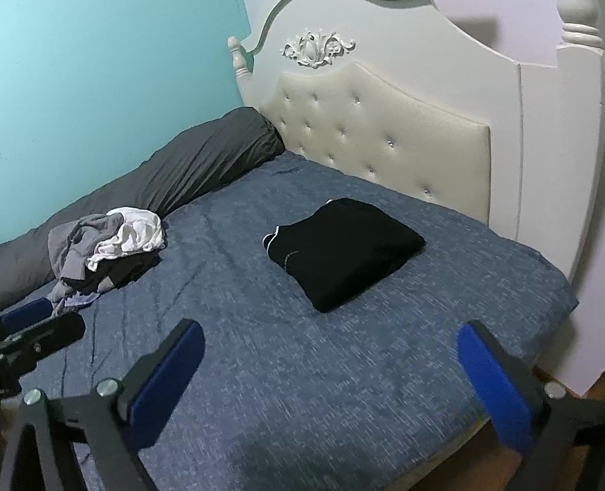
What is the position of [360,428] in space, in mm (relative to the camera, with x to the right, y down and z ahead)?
(67, 226, 332)

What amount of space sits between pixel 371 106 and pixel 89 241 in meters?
0.915

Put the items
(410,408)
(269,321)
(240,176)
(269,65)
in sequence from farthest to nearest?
(240,176), (269,65), (269,321), (410,408)

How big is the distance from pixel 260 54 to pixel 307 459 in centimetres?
121.2

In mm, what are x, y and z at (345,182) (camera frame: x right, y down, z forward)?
(117, -173, 843)

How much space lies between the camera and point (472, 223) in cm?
52.6

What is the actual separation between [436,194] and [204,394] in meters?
0.586

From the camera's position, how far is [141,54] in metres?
1.077

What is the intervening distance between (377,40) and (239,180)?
0.762 m

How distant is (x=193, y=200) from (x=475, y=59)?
3.368 ft

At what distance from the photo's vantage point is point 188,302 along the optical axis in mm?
674

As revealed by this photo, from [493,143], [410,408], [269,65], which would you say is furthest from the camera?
[269,65]

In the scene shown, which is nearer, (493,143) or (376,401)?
(376,401)

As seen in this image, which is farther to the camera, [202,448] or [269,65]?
[269,65]

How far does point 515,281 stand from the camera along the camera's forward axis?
1.328 feet

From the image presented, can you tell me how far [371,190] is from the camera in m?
0.762

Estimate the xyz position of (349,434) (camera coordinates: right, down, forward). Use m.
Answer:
(0.052, 0.234, 0.331)

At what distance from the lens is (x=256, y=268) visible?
0.699m

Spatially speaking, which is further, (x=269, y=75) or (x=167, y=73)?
(x=167, y=73)

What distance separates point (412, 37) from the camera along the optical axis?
0.448m

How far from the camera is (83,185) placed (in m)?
1.193

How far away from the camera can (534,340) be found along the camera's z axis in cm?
33.7

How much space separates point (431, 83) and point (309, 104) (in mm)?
464
